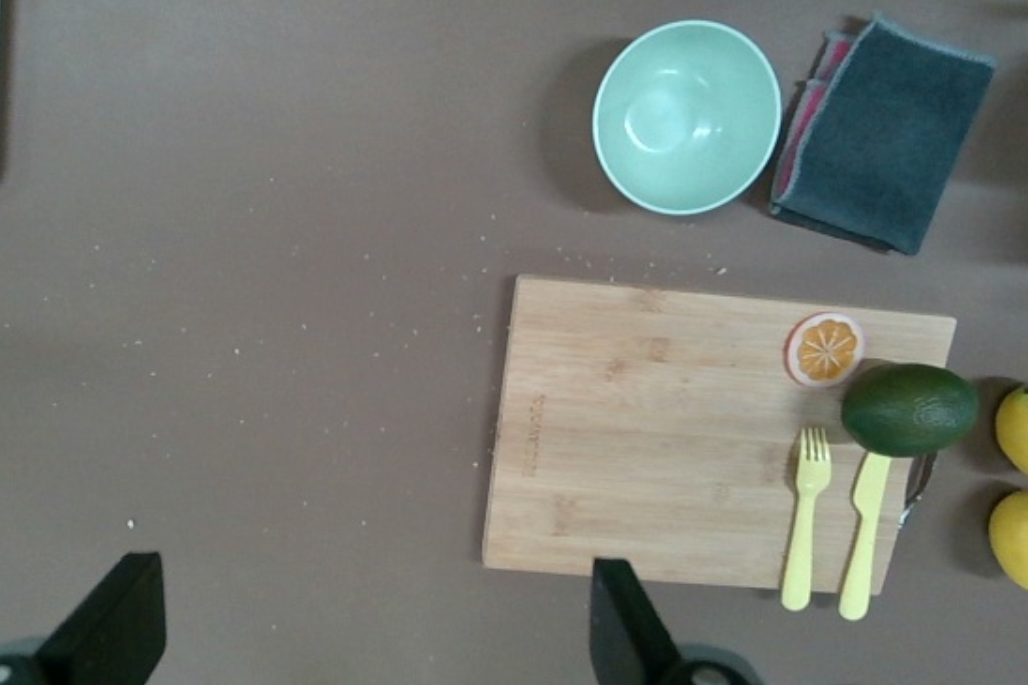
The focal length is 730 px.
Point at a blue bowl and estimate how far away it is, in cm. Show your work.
Location: (687, 106)
Edges: (687, 21), (687, 213)
Size in pixels = 213 − 21 = 192 px
True size ≈ 11.9 cm
Distance from the camera = focal length × true size / size in pixels = 730 × 11.9 / 192 = 45.2 cm
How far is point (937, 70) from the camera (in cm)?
48.7
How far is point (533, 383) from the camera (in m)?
0.540
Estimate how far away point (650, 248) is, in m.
0.529
